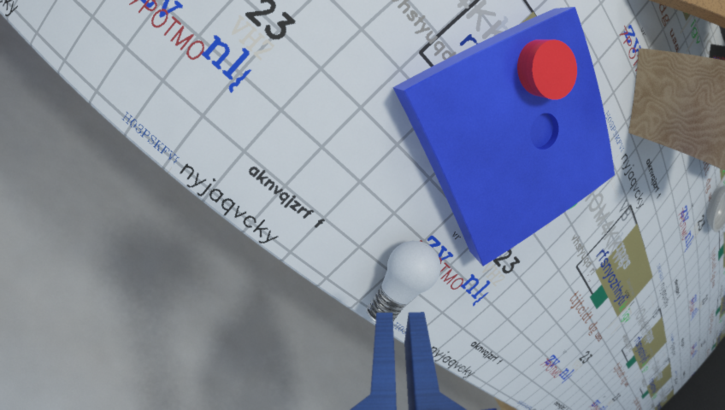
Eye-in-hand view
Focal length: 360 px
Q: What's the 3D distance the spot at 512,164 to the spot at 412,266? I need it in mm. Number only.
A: 70
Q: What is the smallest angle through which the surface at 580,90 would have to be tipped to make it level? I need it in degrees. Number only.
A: 0
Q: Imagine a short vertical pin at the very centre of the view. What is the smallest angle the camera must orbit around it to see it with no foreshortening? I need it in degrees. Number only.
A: 65
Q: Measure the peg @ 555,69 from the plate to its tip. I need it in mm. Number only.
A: 12
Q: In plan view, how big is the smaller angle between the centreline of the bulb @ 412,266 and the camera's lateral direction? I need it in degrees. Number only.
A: 59
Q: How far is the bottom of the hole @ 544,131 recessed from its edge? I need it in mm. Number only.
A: 5
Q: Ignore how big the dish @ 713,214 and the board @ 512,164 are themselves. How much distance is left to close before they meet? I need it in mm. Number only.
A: 204
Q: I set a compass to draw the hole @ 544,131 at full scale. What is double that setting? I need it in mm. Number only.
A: 19
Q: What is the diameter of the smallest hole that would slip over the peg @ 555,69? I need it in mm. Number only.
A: 28
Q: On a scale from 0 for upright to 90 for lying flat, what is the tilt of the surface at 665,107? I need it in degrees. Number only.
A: 0
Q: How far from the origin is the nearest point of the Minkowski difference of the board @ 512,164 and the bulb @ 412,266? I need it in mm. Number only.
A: 19
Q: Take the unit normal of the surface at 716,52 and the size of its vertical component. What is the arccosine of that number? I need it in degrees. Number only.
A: 90
